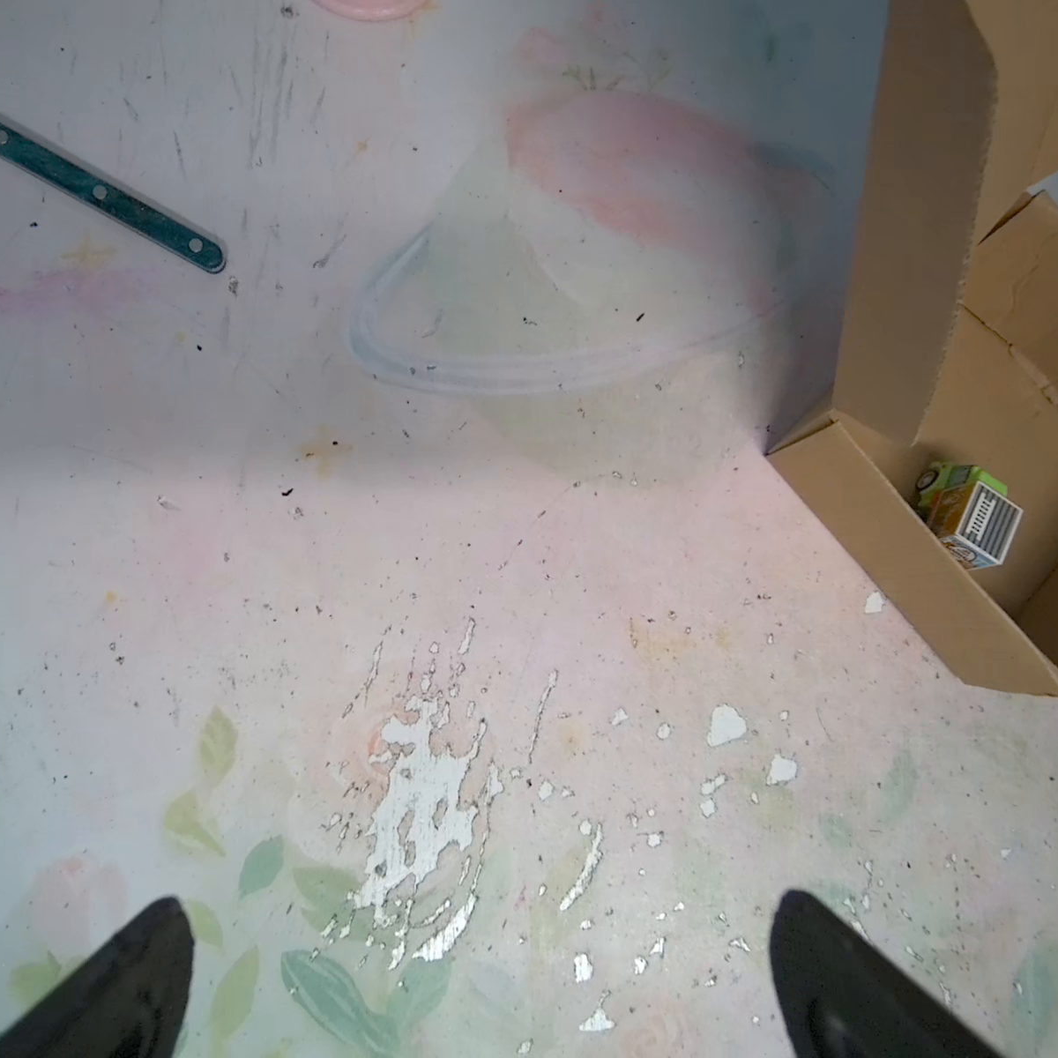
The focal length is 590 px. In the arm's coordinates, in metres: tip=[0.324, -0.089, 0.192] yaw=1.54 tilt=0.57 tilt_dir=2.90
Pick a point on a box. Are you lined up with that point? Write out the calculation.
Box: pixel (1013, 361)
Going straight down, the gripper lands at: (416, 733)
Gap right in the picture ≈ 0.329 m
Gap up in the picture ≈ 0.183 m
Picture right, in the arm's axes = (cos(yaw), sin(yaw)) = (cos(1.54), sin(1.54)) = (0.031, 1.000)
Picture up, in the arm's axes = (-sin(yaw), cos(yaw)) = (-1.000, 0.031)
Move = gap right × picture right + gap up × picture up = 0.329 × (0.031, 1.000) + 0.183 × (-1.000, 0.031) = (-0.173, 0.335) m
New position = tip + move = (0.324, -0.089) + (-0.173, 0.335) = (0.151, 0.246) m
Distance to move = √((-0.173)² + 0.335²) = 0.377 m
Lined up (within 0.02 m)? 0.377 ≥ 0.02, so no
